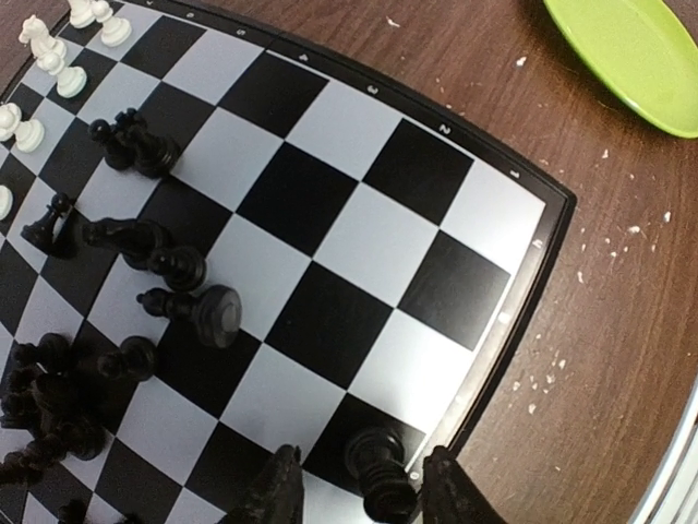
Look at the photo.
**What depth would a depth sensor at the camera report for pixel (647, 431), in centimeters?**
13.8

**Please tell me the depth of pixel (385, 487) as seen from the camera. Measure in centimeters.**
7.6

**Depth reading at pixel (315, 178), in centimeters?**
12.3

**Judge whether pixel (200, 94) lies more than 6 cm away from the camera.**
Yes.

**Relative to the camera, is pixel (121, 138) nearer than pixel (98, 215)?**
Yes.

**Camera-to-pixel (389, 152) range, in centimeters?**
12.6

**How far is pixel (647, 431) to pixel (121, 138), in centimeters?**
26.1

